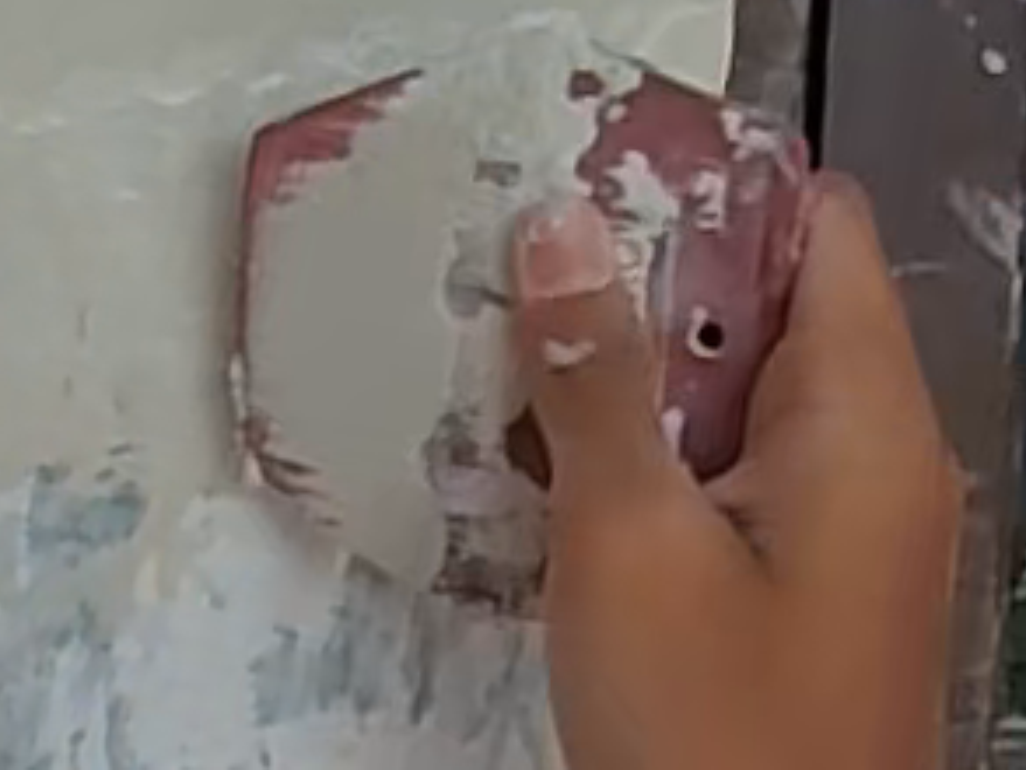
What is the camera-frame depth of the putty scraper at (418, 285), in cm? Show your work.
Edge pixels: (532, 28), (532, 614)
True size across the line of sight ~ 10.1 cm
Size in pixels = 614 - 28 = 586 px
Focal length ~ 1940 px
Depth = focal length * true size / size in pixels = 1940 * 10.1 / 586 = 33.4 cm
